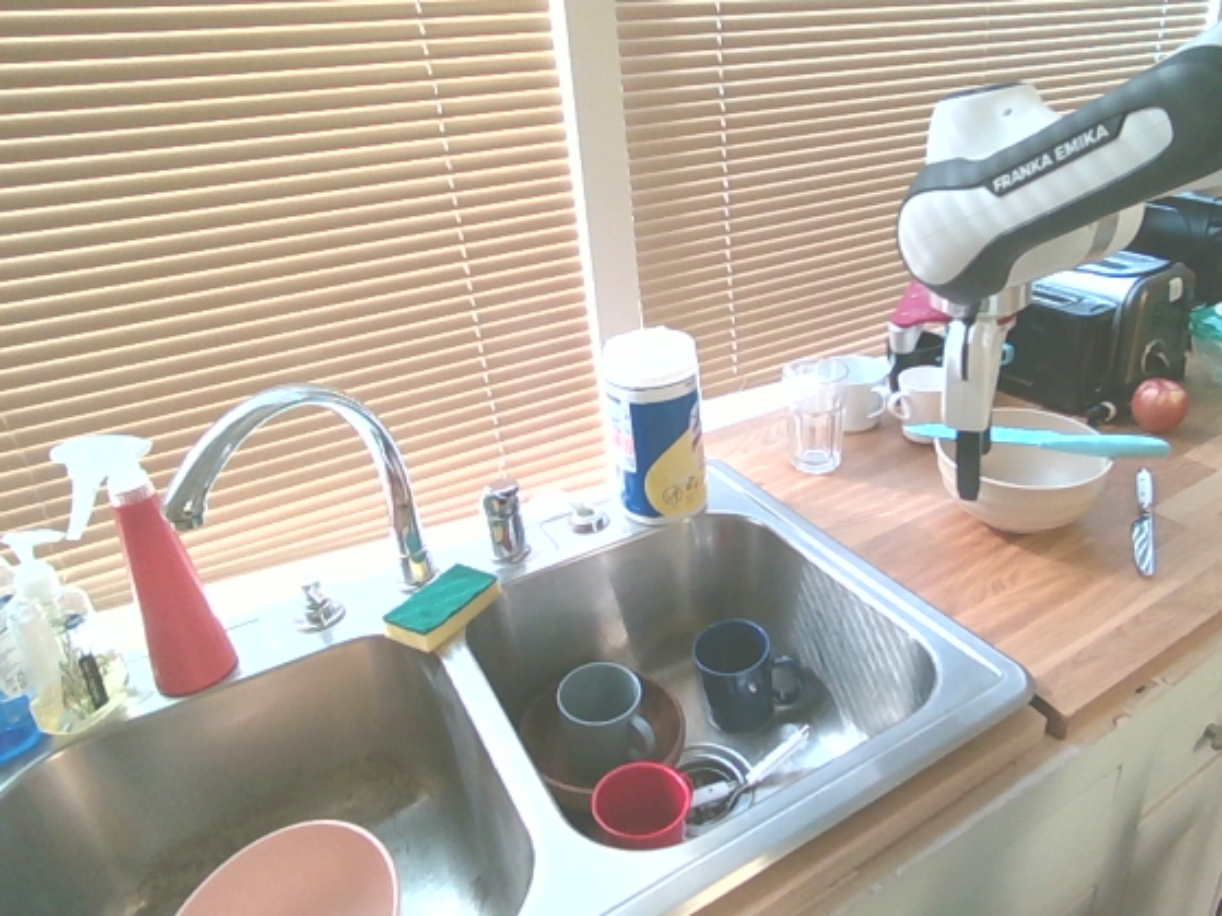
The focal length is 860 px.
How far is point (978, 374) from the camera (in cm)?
67.0
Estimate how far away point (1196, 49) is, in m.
0.424
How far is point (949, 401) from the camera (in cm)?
68.5
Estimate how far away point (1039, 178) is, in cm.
50.1
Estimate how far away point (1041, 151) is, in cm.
49.6
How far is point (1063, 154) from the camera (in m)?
0.484
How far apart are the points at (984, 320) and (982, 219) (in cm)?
18.1
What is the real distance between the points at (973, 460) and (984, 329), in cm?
12.4
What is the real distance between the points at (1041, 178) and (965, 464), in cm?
31.7
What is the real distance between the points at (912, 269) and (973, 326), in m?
0.122
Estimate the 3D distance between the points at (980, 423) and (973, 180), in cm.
21.9
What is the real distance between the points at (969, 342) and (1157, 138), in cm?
25.1
